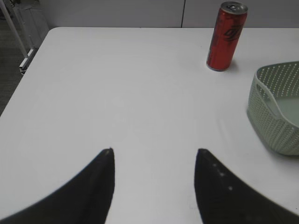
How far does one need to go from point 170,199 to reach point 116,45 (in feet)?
1.492

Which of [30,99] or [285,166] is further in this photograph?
[30,99]

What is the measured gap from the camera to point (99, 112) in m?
0.488

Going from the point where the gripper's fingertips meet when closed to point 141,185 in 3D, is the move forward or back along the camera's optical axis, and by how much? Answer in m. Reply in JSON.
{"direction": "forward", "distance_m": 0.254}

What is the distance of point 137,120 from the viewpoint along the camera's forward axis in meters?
0.469

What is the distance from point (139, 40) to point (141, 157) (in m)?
0.381

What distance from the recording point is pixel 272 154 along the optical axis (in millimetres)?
402

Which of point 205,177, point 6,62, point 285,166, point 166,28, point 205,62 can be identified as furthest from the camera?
point 6,62

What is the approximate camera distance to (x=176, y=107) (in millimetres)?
488

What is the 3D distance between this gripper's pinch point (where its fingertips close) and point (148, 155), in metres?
0.297

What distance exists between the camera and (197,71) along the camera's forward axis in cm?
56.3

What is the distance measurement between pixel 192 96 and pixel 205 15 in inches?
12.45

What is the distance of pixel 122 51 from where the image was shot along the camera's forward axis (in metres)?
0.635

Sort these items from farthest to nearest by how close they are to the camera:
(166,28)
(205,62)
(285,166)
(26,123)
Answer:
(166,28)
(205,62)
(26,123)
(285,166)

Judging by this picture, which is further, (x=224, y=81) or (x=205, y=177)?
(x=224, y=81)

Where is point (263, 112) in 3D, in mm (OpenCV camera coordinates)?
(197, 14, 401)

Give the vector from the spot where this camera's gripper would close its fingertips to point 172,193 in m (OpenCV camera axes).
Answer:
(0.033, 0.110, 0.244)

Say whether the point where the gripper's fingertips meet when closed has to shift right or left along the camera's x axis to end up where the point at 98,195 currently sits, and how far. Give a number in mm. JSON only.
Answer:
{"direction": "left", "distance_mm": 22}

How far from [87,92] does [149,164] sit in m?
0.236

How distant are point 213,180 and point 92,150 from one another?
14.27 inches

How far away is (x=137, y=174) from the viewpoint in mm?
389

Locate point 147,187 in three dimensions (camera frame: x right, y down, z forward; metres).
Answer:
(-0.003, 0.134, 0.374)

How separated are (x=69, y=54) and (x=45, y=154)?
316mm

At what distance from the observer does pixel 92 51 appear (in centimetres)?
64.3

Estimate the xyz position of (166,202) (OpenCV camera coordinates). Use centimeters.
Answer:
(2.7, 15.0, 35.6)

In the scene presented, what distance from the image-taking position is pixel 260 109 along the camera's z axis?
16.14 inches
